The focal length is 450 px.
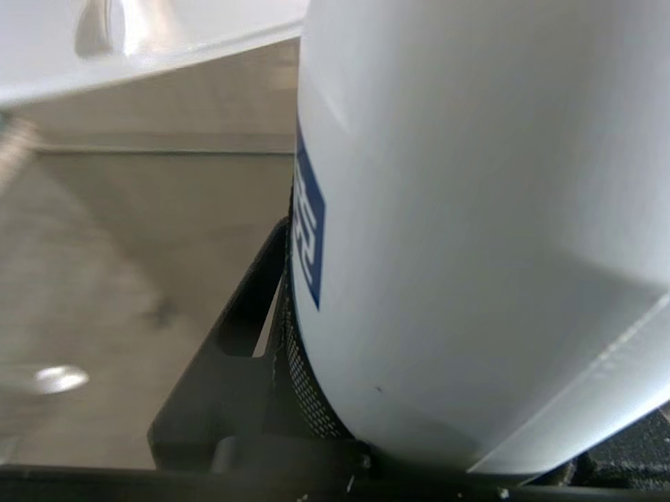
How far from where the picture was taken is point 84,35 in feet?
0.920

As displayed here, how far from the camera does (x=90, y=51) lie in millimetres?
289

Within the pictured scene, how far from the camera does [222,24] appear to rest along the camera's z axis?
27.4cm

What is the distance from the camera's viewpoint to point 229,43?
284 mm

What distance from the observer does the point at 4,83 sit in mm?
306

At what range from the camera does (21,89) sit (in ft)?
1.018

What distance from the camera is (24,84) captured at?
307 millimetres

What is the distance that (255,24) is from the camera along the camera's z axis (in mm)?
274
